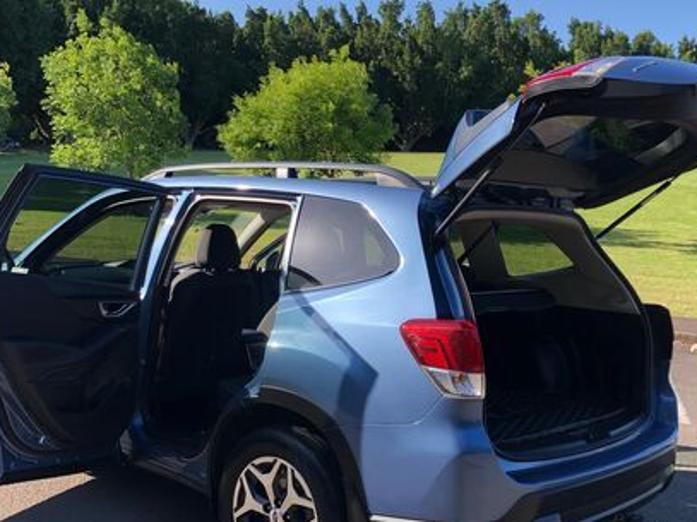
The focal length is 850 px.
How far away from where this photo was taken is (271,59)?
72994 millimetres

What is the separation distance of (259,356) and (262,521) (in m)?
0.72

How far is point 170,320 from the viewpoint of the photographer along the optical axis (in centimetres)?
416

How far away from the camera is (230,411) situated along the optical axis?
3.50 m

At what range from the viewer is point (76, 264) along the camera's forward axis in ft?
15.2

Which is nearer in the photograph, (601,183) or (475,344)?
(475,344)

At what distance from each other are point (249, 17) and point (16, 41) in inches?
957

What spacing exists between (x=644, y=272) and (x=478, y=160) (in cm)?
1604

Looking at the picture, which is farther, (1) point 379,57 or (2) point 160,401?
(1) point 379,57

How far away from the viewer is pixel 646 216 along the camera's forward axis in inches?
1435

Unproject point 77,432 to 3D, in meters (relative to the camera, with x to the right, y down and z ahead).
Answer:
(-1.21, 0.77, 3.73)

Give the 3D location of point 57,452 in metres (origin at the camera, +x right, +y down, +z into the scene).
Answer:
(-1.28, 0.84, 3.65)

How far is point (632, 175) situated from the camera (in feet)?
13.2

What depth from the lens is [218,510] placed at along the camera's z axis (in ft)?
11.7

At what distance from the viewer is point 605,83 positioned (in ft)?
9.18

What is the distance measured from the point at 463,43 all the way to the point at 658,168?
249 feet

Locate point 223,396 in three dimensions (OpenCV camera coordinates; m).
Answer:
(-0.59, 0.64, 3.99)

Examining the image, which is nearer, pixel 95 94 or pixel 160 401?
pixel 160 401

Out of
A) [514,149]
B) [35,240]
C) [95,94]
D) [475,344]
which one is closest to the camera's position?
[475,344]

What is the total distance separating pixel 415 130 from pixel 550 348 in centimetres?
7468

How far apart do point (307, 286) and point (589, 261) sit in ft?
4.87

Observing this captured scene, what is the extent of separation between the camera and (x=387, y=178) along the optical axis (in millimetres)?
3794

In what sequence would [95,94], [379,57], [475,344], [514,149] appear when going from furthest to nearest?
[379,57] → [95,94] → [514,149] → [475,344]
